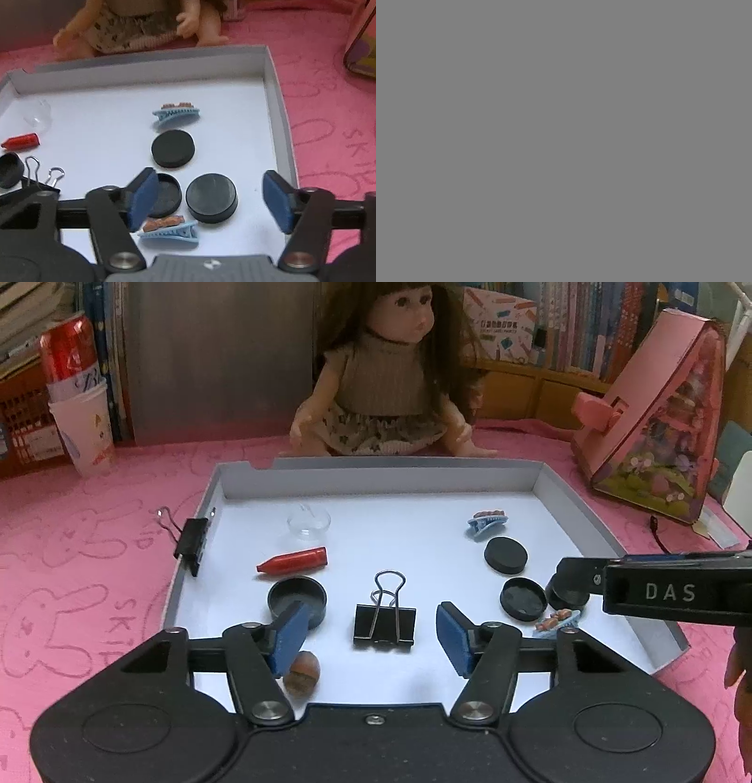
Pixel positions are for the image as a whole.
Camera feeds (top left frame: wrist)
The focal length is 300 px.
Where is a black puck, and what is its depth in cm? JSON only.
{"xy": [212, 198], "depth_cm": 18.5}
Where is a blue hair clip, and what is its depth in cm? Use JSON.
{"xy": [168, 232], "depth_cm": 16.7}
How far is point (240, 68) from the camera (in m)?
0.281
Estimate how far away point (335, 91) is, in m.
0.263
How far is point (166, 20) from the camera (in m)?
0.340
